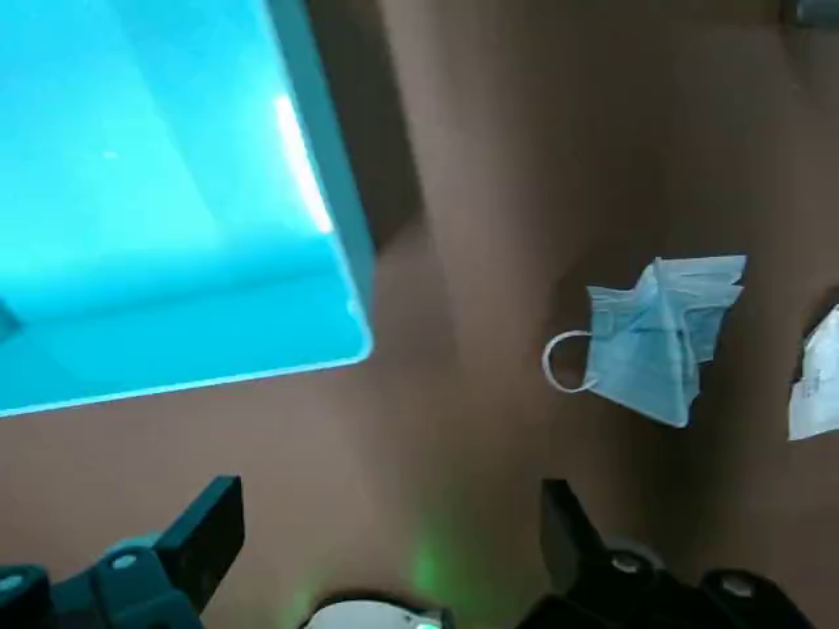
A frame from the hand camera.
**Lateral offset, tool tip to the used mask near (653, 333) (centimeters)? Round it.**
17 centimeters right.

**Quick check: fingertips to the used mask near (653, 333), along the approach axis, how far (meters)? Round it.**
Approximately 0.21 meters.

